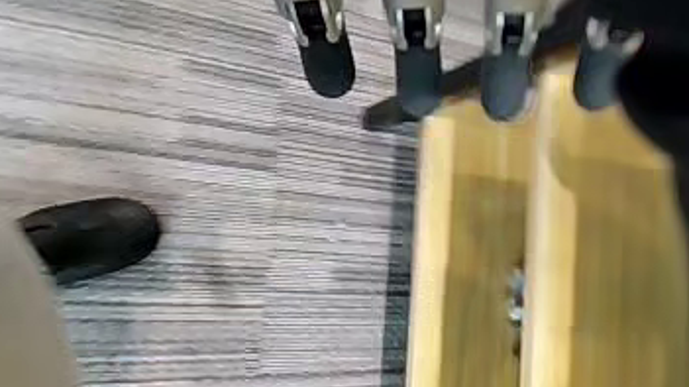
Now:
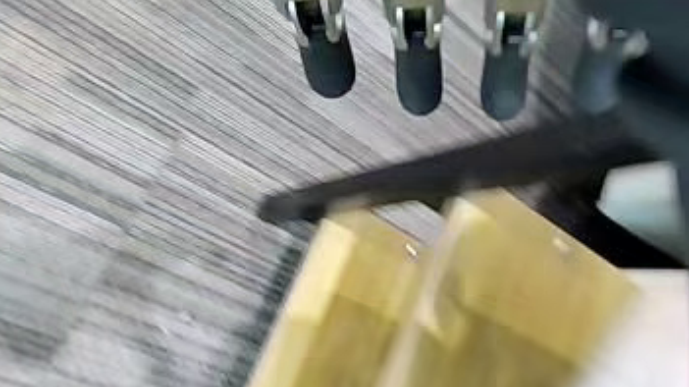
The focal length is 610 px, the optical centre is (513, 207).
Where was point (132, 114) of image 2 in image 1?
[241, 80]
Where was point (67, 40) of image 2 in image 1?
[168, 34]
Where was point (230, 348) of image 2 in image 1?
[382, 239]
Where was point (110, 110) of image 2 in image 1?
[224, 82]
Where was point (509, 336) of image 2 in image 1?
[610, 173]
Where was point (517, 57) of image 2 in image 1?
on the gripper
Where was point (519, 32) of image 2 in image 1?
on the gripper
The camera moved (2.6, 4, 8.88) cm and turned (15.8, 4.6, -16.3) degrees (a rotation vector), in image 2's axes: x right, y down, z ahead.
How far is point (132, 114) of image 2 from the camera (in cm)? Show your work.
Same point in image 1: (241, 80)
Lens distortion: small
With the camera's turn undone = (241, 80) rotated by (-15.8, -4.6, 16.3) degrees = (215, 168)
Shift in x = 215 - 132 = 83 px
Pixels from centre = 215 - 513 = -298 px
Depth = (focal length * move right - pixels from centre * move ahead) / shift = (610 * 2.6 - (-298) * 8.88) / 83 = (1586 - (-2646.24)) / 83 = 4232.24 / 83 = 51.0 cm
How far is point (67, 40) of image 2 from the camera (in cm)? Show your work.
Same point in image 1: (168, 34)
Lens distortion: small
With the camera's turn undone = (168, 34) rotated by (-15.8, -4.6, 16.3) degrees = (163, 107)
Shift in x = 163 - 67 = 96 px
Pixels from centre = 163 - 513 = -350 px
Depth = (focal length * move right - pixels from centre * move ahead) / shift = (610 * 2.6 - (-350) * 8.88) / 96 = (1586 - (-3108)) / 96 = 4694 / 96 = 48.9 cm
